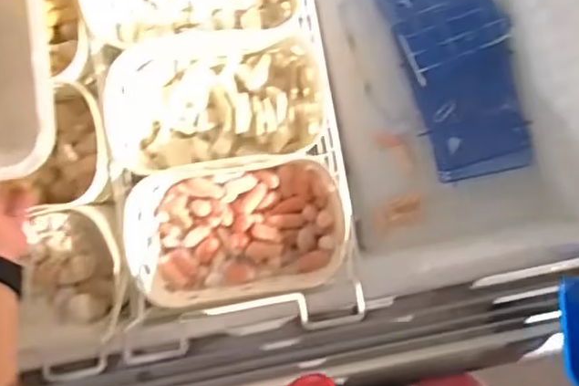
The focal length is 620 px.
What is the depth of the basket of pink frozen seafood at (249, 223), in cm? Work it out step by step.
Endpoints: (123, 246), (349, 219)
Real size ≈ 28.5 cm
Apparent size = √((349 - 123)² + (246 - 219)²) = 228 px
Depth = focal length × real size / apparent size = 620 × 28.5 / 228 = 77.5 cm
